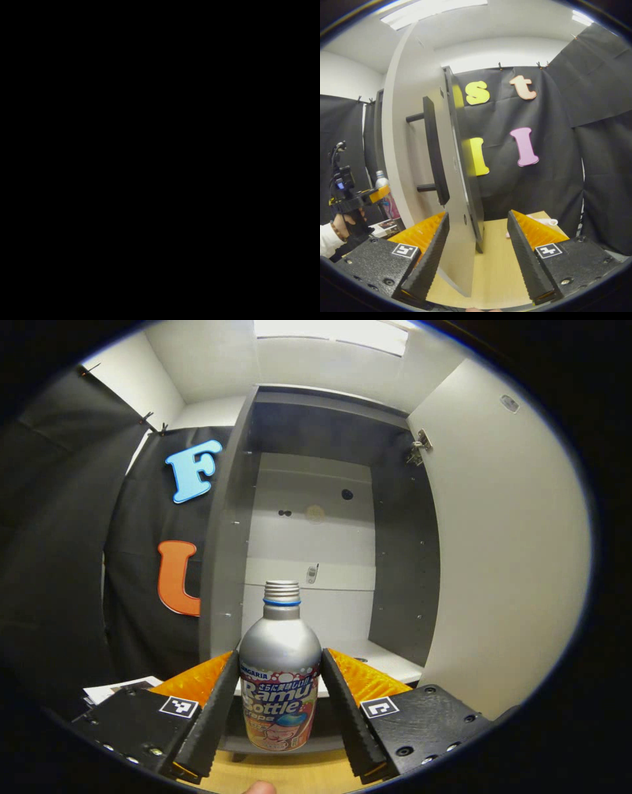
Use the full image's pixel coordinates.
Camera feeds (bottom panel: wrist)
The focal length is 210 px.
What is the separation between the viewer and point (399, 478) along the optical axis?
1.484 ft

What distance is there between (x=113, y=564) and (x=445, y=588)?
97.7 cm

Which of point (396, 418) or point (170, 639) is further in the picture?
point (170, 639)

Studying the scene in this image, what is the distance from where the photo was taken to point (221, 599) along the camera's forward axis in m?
0.25

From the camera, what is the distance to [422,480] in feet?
1.18

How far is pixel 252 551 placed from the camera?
19.09 inches

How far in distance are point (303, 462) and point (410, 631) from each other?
567 millimetres

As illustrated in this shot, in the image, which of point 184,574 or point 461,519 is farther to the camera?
point 184,574

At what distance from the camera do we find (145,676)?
500mm

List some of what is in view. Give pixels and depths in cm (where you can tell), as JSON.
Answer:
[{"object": "open door", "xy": [499, 550]}, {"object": "silver bottle", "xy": [281, 675], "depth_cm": 10.0}, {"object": "white shelf", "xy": [387, 659], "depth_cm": 36.4}, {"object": "open grey cabinet", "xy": [320, 518], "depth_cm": 54.8}]

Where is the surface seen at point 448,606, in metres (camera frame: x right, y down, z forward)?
(0.213, 0.085, 0.278)

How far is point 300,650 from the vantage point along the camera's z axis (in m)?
0.11

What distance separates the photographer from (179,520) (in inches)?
25.13

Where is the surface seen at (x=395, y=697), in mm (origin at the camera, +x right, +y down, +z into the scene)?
(39, 69, 70)

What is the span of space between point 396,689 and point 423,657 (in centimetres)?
29.8

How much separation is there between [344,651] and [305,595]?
0.18 meters

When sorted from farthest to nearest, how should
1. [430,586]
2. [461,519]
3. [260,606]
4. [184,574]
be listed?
[184,574], [260,606], [430,586], [461,519]

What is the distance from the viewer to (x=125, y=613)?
514 millimetres
